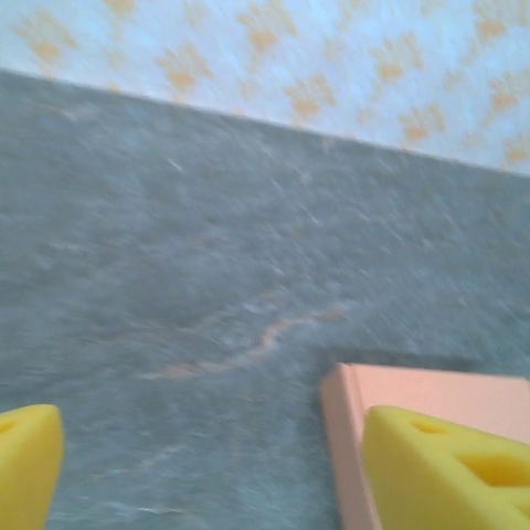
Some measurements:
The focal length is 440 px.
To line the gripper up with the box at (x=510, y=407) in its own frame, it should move 20.2 cm to the right and 14.1 cm down.
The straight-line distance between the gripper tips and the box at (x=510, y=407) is 29.1 cm.
